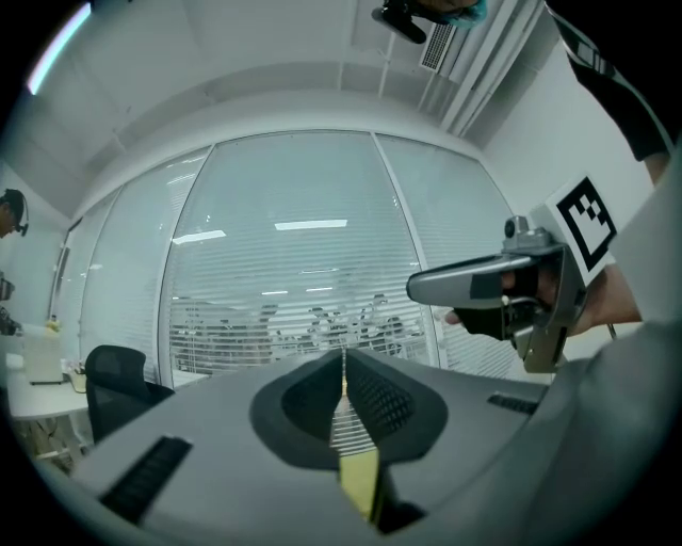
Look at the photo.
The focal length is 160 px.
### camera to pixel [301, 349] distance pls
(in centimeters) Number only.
47.4

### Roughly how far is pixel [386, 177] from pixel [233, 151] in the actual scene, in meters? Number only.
0.908

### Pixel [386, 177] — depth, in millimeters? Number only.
741

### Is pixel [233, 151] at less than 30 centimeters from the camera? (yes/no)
no

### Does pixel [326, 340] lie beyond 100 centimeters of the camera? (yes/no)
no

